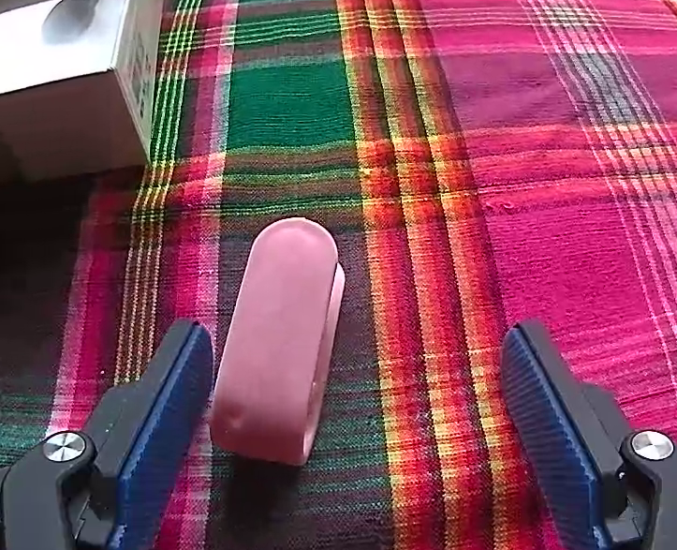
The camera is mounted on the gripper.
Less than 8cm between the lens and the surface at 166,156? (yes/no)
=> no
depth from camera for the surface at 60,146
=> 14.0cm
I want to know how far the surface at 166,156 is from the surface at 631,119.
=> 14.3cm
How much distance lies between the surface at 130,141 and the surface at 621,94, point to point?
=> 15.3cm
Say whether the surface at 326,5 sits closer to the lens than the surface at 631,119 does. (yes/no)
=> no
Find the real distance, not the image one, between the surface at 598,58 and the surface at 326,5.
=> 10.0cm
